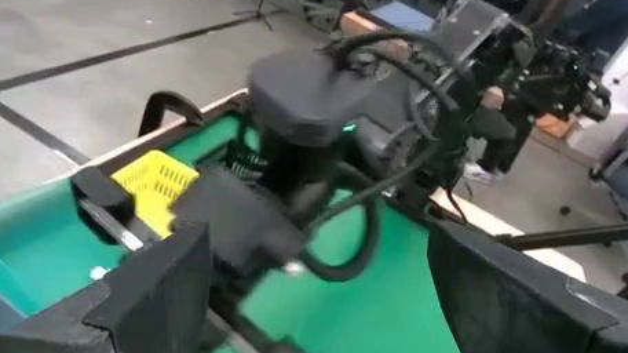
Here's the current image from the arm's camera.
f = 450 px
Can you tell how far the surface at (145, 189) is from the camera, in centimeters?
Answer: Approx. 56.1 cm.
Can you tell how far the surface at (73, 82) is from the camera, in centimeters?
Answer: Approx. 211.0 cm.
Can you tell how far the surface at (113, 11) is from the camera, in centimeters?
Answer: Approx. 308.1 cm.
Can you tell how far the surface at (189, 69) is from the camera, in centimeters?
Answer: Approx. 280.4 cm.
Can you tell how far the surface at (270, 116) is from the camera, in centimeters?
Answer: Approx. 23.0 cm.
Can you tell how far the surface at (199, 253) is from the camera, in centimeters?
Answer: Approx. 9.1 cm.
